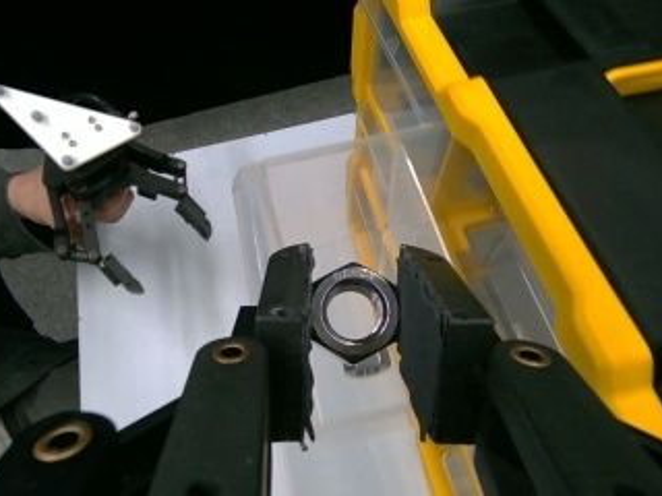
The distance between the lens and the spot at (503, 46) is 21.6 cm.
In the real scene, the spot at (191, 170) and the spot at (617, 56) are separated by 47.4 cm, point to point.
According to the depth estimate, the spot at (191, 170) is 56.7 cm from the camera.
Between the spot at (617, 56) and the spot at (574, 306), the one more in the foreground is the spot at (574, 306).
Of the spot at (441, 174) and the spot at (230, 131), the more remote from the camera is the spot at (230, 131).
